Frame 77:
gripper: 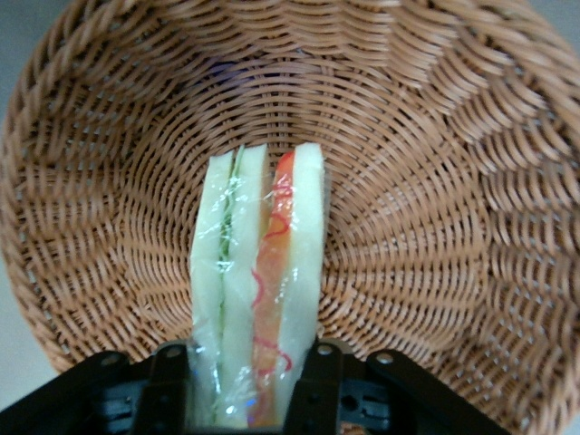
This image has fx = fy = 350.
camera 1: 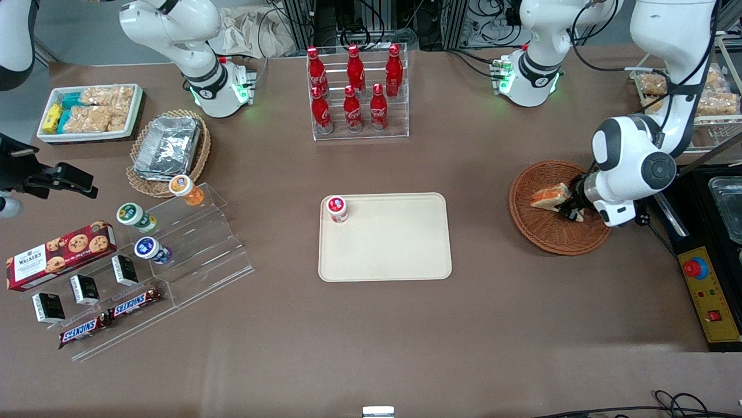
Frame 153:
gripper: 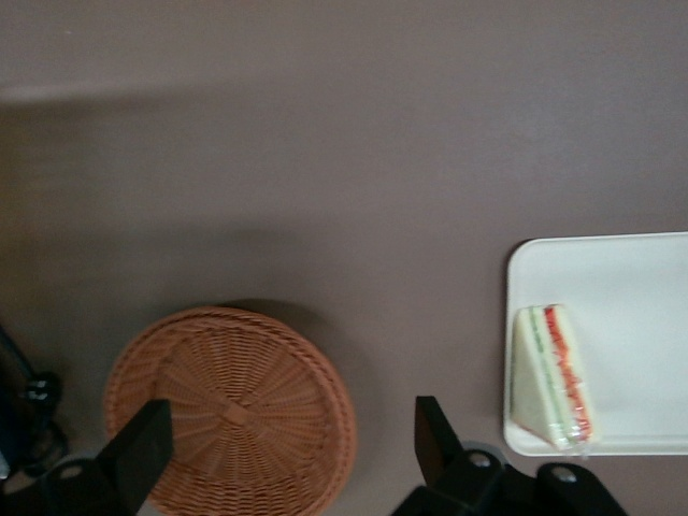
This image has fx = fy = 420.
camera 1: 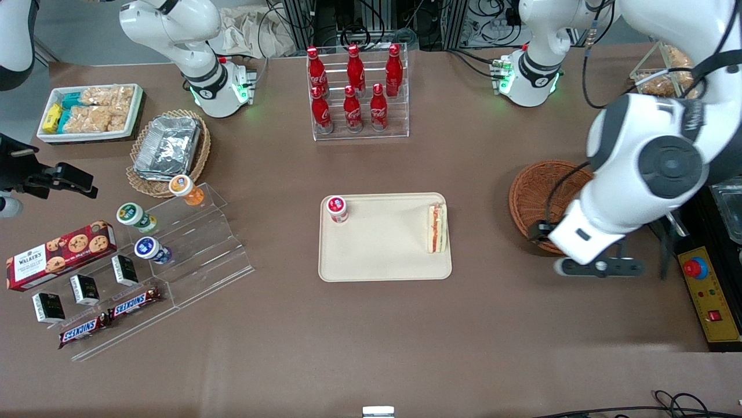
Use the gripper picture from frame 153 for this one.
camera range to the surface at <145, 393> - 19.9 inches.
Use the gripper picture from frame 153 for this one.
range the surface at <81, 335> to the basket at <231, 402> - 8.3 inches.
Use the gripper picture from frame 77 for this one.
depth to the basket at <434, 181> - 6.7 inches.
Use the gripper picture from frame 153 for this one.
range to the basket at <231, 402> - 19.9 inches.
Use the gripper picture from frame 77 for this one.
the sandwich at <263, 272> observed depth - 4.9 inches.
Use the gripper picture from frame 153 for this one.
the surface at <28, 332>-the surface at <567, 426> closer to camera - The surface at <567, 426>.
